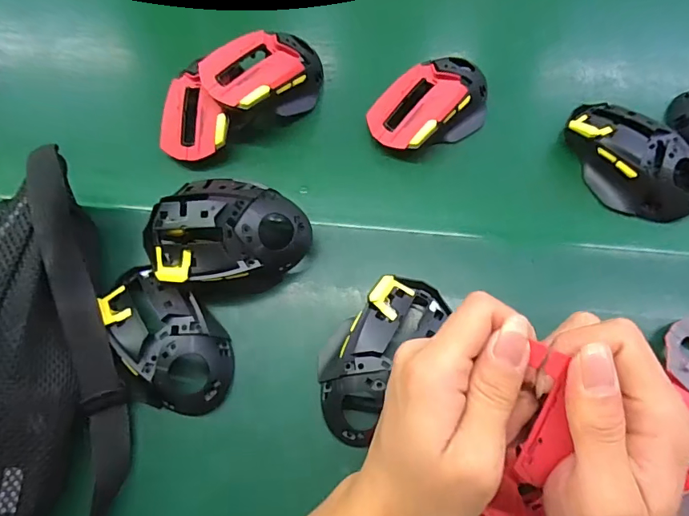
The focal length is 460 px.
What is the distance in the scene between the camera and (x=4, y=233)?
30.1 centimetres

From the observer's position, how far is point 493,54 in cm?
117.8

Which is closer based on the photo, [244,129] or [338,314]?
[338,314]

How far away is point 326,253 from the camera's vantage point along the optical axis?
36.1 centimetres

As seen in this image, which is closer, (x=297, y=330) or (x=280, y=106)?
(x=297, y=330)

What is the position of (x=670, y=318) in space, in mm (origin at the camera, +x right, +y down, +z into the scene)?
(232, 43, 327)

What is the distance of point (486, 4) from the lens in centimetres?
111.3

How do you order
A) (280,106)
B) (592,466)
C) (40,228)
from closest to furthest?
(592,466) → (40,228) → (280,106)

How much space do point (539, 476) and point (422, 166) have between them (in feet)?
0.860

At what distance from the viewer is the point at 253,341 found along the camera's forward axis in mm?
344

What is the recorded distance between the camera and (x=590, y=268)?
0.349 meters

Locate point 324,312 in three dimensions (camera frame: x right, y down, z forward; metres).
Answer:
(-0.015, 0.041, 0.348)

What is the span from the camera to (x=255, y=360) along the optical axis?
0.341m

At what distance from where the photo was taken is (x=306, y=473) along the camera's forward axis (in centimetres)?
31.5

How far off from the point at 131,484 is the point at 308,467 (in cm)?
11.9

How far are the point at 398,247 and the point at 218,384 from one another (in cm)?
16.5

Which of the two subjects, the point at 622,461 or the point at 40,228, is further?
the point at 40,228

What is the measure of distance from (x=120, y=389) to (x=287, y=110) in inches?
10.23

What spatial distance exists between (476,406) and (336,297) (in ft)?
0.556

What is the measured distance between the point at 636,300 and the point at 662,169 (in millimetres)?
101

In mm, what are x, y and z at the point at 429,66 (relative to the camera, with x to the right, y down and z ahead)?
(72, -163, 391)

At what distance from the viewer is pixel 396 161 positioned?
40.5 centimetres

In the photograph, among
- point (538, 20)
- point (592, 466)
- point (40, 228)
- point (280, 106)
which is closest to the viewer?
point (592, 466)
